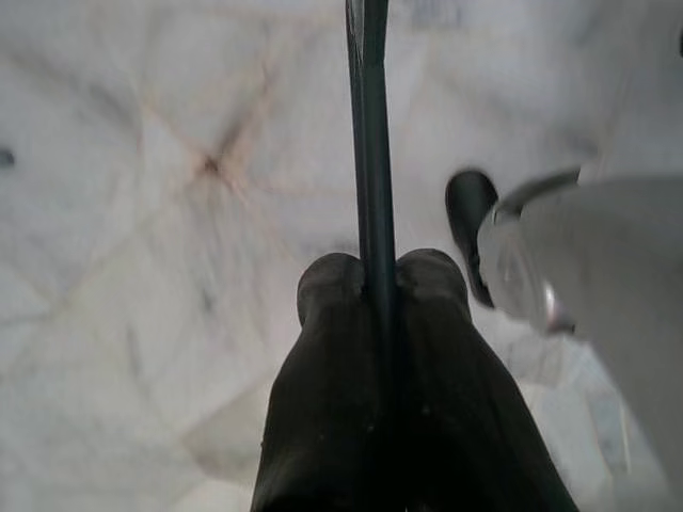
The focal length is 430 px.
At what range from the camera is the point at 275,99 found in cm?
61.9

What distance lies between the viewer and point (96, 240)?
710mm

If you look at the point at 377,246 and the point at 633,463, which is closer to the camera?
the point at 377,246

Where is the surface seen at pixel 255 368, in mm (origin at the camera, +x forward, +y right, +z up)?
(686, -143, -174)

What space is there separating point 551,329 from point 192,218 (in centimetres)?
55.6

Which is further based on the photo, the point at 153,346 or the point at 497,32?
the point at 153,346

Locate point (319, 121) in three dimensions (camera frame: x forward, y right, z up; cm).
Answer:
(61.5, -3.6, 20.0)

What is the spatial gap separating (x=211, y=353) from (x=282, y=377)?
26.24 inches

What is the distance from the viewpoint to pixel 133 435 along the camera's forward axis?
0.755 m

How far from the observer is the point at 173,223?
674 mm

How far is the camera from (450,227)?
23.78 inches

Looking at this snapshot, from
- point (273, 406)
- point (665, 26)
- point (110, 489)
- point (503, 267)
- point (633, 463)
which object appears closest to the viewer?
point (273, 406)

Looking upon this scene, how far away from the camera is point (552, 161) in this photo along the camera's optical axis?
1.896 ft

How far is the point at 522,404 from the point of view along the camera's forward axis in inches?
2.71

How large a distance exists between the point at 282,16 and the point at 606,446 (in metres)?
0.790

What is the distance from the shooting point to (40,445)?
2.690 ft

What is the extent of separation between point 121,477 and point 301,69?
0.772 meters
